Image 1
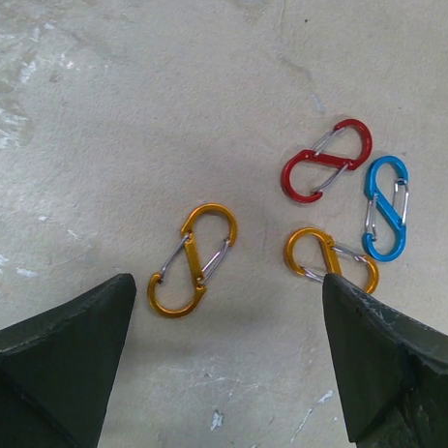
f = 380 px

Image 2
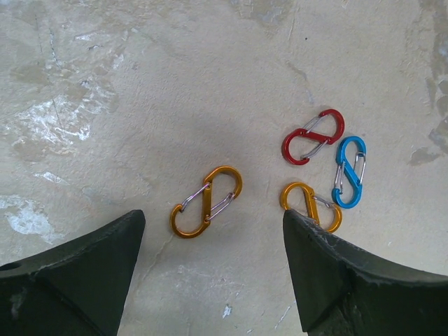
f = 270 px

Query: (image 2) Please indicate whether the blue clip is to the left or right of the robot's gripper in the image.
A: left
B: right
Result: B
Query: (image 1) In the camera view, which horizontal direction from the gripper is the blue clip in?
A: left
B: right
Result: B
